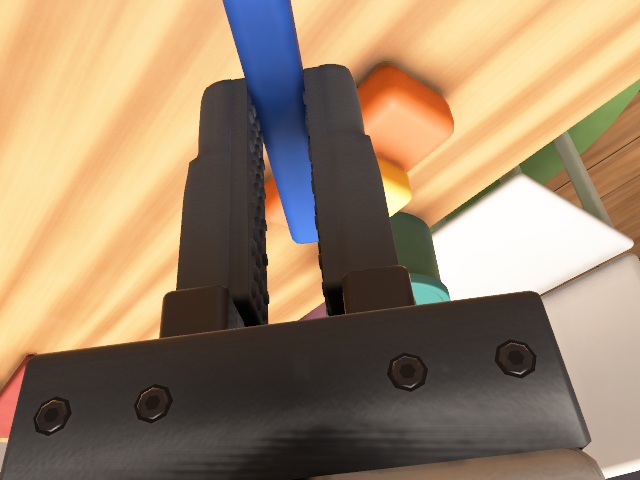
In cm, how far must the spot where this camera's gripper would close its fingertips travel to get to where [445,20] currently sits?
21.9

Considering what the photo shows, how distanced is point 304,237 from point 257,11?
7.2 cm

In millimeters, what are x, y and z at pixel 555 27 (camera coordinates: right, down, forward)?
(136, -122, 319)

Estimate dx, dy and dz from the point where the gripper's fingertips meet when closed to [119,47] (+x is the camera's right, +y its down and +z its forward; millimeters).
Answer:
(-102, -75, 179)

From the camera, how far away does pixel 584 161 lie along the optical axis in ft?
4.16

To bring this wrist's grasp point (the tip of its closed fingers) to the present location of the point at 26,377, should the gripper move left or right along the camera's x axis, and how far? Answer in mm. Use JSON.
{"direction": "left", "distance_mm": 30}

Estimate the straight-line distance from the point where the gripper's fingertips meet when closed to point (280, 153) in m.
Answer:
0.01

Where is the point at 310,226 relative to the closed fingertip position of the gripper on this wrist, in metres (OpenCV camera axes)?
(0.006, 0.028, 0.029)

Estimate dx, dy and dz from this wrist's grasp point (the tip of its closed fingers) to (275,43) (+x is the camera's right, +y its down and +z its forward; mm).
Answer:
(0, -6, -20)

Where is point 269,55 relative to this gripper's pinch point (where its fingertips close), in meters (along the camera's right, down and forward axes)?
(-0.001, -0.004, -0.018)

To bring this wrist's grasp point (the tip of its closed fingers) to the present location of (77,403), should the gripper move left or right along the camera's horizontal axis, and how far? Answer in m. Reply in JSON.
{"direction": "left", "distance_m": 0.022}

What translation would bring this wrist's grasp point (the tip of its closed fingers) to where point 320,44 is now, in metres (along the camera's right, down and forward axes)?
(0.009, -0.080, 0.189)

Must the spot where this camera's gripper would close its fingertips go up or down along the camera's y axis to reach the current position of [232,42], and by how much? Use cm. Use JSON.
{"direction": "up", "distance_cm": 7.9}

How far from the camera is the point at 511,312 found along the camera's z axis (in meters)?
0.07

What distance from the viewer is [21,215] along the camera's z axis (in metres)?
0.41

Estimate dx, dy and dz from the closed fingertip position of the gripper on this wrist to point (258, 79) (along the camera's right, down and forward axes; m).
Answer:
(-0.004, -0.001, -0.013)

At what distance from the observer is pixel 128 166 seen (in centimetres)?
38.1

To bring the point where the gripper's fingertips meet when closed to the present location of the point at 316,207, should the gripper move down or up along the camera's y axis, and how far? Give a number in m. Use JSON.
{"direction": "down", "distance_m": 0.026}

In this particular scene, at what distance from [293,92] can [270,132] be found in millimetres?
12
